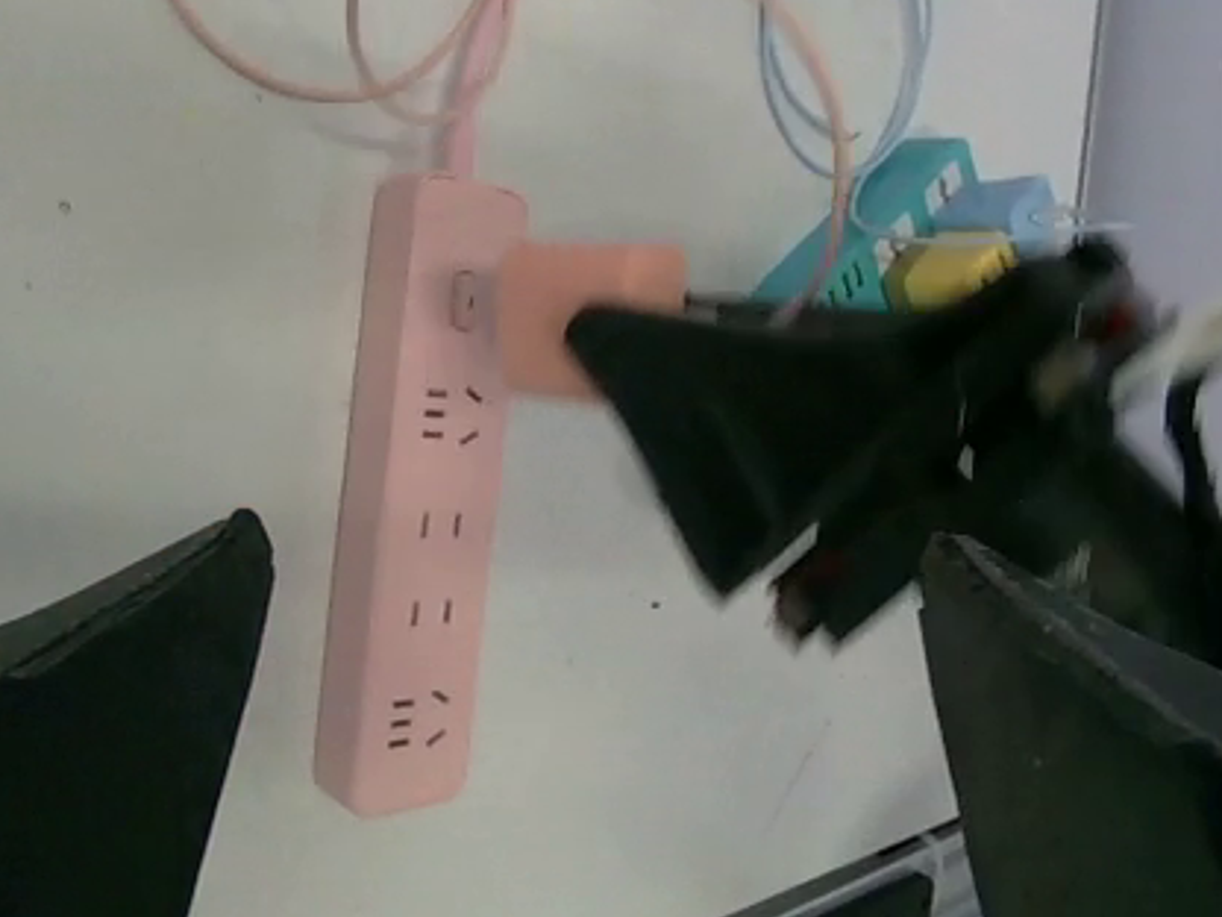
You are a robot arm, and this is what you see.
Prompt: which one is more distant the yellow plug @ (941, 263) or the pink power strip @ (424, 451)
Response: the yellow plug

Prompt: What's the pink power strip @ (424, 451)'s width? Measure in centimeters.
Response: 4.8 cm

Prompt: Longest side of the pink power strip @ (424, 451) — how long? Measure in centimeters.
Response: 19.7 cm

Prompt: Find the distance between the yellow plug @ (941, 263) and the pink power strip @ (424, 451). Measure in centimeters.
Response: 26.1 cm

